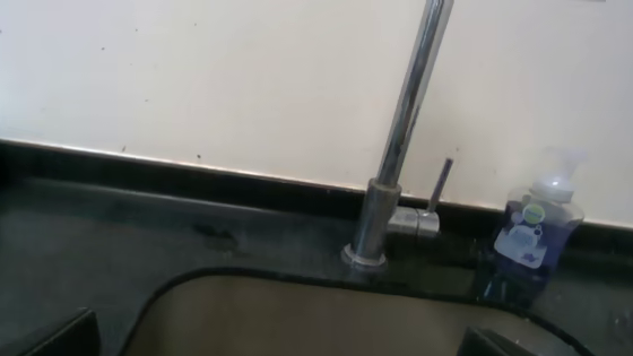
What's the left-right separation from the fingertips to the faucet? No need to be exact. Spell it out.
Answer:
Three inches right.
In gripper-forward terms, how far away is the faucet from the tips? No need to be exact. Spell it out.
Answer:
Eleven inches.
